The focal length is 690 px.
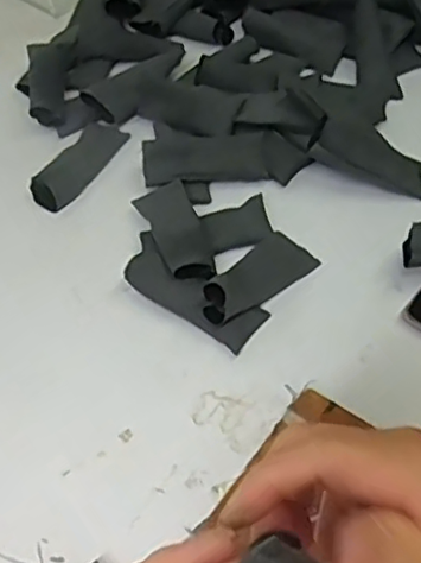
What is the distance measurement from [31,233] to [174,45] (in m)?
0.265

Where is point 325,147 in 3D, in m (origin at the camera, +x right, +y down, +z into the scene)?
(0.093, -0.107, 0.552)

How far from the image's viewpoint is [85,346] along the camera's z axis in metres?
0.513

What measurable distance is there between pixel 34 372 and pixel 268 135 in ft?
0.912

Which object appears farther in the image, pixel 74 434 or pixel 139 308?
pixel 139 308

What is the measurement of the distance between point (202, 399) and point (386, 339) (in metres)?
0.137

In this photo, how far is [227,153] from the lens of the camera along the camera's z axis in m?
0.597

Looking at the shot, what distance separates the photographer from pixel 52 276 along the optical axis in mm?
558

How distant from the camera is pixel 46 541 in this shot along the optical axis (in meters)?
0.430

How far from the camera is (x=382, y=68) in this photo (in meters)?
0.651

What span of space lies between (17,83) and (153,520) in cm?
45.8

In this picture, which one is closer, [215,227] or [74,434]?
[74,434]

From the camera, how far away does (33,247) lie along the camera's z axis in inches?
22.73

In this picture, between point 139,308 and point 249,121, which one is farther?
point 249,121

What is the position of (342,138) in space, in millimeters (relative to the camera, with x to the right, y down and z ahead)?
(107, -116, 554)

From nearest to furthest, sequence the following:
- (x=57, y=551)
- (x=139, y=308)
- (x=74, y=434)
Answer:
(x=57, y=551) < (x=74, y=434) < (x=139, y=308)

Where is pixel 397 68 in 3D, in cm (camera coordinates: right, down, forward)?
(18.5, -21.0, 67.3)

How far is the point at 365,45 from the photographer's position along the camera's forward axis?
657mm

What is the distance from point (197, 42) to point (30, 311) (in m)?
0.351

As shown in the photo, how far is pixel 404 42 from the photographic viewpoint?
26.78 inches

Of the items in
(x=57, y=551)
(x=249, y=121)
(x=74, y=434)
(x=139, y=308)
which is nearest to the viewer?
(x=57, y=551)

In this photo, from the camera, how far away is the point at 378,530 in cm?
19.9

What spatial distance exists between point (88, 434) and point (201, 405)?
77mm
